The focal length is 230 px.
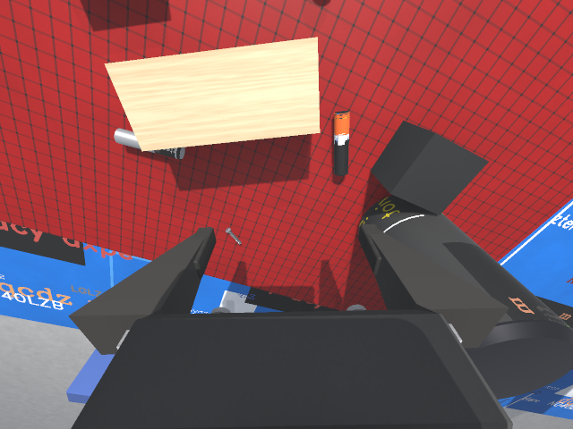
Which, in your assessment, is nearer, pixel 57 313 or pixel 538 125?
pixel 538 125

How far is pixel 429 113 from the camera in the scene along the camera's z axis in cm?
16.0

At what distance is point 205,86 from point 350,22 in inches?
3.66

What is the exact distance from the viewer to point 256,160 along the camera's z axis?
17.7 cm

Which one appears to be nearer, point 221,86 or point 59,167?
point 221,86

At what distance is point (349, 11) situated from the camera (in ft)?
0.431

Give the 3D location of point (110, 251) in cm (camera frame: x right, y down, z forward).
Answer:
(-17.2, 3.6, 22.5)

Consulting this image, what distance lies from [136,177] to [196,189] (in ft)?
0.155

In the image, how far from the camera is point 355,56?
14.3 cm

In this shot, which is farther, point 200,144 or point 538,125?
point 538,125

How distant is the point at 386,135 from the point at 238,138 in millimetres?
107

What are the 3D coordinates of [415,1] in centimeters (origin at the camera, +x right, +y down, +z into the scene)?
(7.3, -12.0, 12.9)

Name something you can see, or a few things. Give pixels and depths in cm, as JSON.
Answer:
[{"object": "bolt", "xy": [233, 235], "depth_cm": 21.0}, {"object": "battery", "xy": [341, 142], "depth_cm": 16.0}, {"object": "can", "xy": [523, 331], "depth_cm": 8.9}, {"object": "block", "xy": [221, 95], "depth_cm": 12.0}, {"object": "cube", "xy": [425, 167], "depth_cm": 13.7}]

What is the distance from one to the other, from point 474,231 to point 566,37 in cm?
14.4

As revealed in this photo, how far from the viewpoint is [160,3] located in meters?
0.129

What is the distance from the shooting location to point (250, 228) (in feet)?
0.690

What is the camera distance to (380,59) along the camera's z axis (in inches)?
5.64

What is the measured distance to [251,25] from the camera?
135 mm
